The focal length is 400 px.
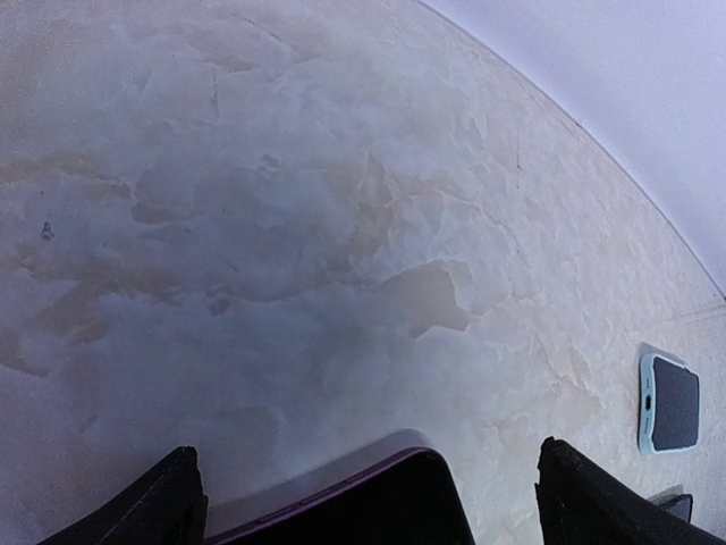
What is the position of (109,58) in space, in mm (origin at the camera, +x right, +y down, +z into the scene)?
(-92, -78, 110)

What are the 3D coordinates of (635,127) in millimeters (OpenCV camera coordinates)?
(255, -136, 300)

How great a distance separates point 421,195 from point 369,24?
10.0 cm

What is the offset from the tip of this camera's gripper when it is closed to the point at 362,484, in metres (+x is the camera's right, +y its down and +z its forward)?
(-0.002, 0.017, 0.022)

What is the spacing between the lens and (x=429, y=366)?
146mm

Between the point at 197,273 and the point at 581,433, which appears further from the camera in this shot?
the point at 581,433

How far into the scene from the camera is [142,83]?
4.53 inches

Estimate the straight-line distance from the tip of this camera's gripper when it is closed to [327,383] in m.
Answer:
0.04

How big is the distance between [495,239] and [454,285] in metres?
0.04

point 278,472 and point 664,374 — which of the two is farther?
point 664,374

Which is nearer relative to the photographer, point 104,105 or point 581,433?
point 104,105

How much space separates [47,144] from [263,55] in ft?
0.30

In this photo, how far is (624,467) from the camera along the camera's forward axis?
0.21 metres

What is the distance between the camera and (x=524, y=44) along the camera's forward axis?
25.4 cm

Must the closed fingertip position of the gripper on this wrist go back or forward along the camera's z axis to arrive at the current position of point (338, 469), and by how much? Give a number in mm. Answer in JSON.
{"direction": "forward", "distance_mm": 24}

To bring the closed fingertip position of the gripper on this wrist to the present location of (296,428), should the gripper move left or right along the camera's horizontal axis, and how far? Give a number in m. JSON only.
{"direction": "left", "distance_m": 0.022}

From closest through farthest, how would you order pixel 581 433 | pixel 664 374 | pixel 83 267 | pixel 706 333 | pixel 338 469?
pixel 83 267 → pixel 338 469 → pixel 581 433 → pixel 664 374 → pixel 706 333

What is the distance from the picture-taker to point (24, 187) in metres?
0.09

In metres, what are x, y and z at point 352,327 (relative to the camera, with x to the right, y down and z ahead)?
(-0.004, 0.018, 0.134)

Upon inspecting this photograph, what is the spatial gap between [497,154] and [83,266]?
0.644ft

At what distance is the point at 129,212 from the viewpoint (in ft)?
0.35

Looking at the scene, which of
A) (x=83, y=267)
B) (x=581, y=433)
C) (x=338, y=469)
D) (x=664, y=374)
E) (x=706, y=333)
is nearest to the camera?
(x=83, y=267)

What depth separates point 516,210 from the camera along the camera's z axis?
19.8 cm

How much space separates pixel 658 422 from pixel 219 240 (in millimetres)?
300

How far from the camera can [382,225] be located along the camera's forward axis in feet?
0.49

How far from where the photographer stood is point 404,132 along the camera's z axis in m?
0.17

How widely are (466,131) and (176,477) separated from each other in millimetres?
194
